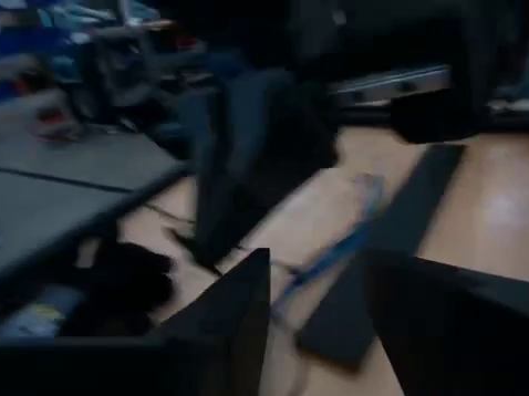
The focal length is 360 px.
the black strip located at x=336, y=333 lateral offset from jaws: right by 2.5 cm
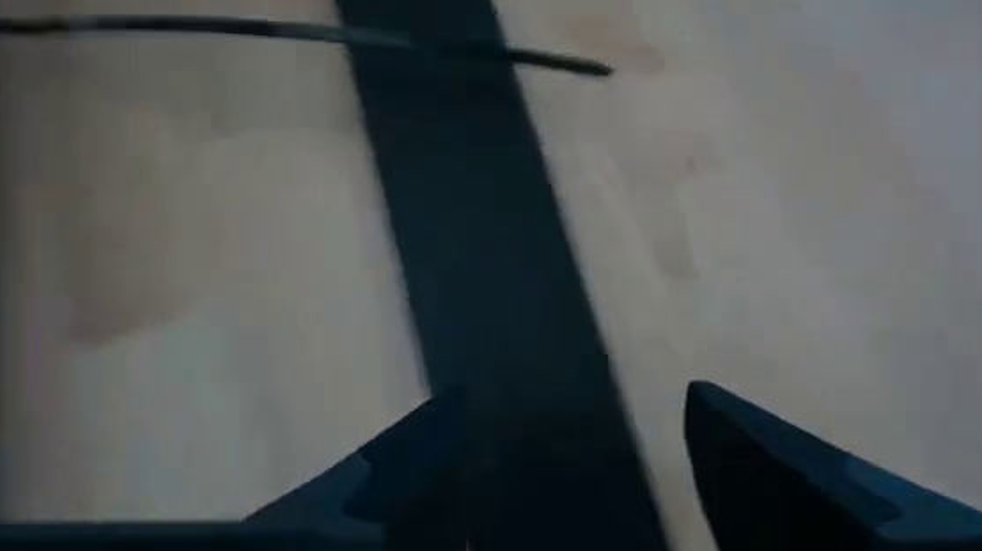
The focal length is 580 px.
the black strip located at x=568, y=543 lateral offset from jaws: left by 0.1 cm
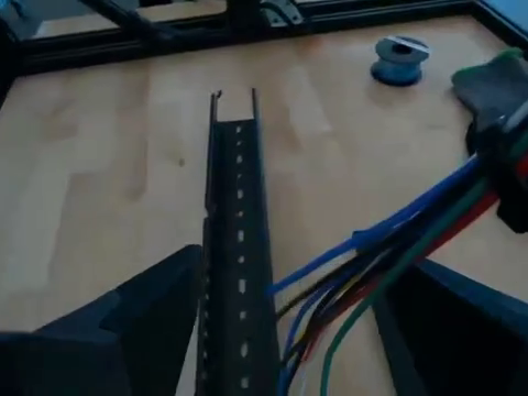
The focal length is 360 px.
the blue spool lateral offset from jaws: right by 17.5 cm
